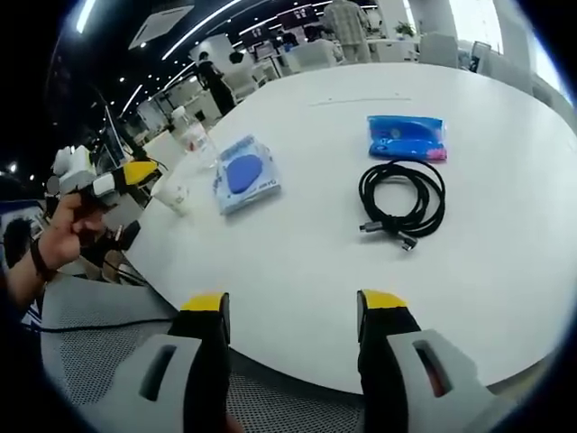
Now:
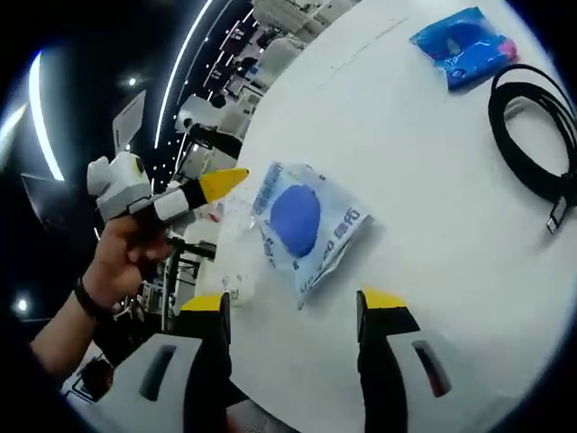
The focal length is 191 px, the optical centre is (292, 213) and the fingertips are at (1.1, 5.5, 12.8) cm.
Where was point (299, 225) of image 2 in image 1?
[242, 176]
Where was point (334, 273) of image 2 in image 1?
[247, 205]
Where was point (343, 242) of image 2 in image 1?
[259, 191]
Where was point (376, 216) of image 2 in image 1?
[283, 188]
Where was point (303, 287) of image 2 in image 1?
[227, 206]
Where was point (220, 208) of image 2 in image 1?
[200, 143]
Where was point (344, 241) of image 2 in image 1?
[260, 191]
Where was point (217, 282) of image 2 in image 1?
[174, 187]
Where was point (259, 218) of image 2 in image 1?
[220, 163]
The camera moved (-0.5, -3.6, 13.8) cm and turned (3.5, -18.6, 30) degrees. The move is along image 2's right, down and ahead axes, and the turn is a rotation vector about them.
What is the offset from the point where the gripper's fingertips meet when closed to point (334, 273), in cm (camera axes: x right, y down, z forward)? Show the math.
In image 1: (247, 205)
Lens distortion: small
With the camera's turn undone = (247, 205) rotated by (-3.5, 18.6, -30) degrees = (312, 224)
Shift in y = 224 − 273 = -49 px
Pixels from centre = 224 − 213 = 11 px
Depth = (focal length × move down − pixels from centre × move ahead) / shift = (191 × (-3.6) − 11 × 13.8) / (-49) = (-687.6 − 151.8) / (-49) = -839.4 / (-49) = 17.1 cm
Right of the camera ≈ 4.0 cm
Down from the camera ≈ 5.7 cm
Offset = (right, down, depth) − fingertips = (4.0, 5.7, 17.1) − (1.1, 5.5, 12.8) = (2.9, 0.2, 4.3) cm
Between the fingers? no
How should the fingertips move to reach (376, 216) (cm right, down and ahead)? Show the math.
In image 1: (283, 188)
Lens distortion: too large to triangulate
Depth ≈ 14.8 cm
Right of the camera ≈ 7.0 cm
Down from the camera ≈ 0.3 cm
Offset = (right, down, depth) − fingertips = (7.0, 0.3, 14.8) − (1.1, 5.5, 12.8) = (5.9, -5.2, 2.0) cm
Between the fingers? no
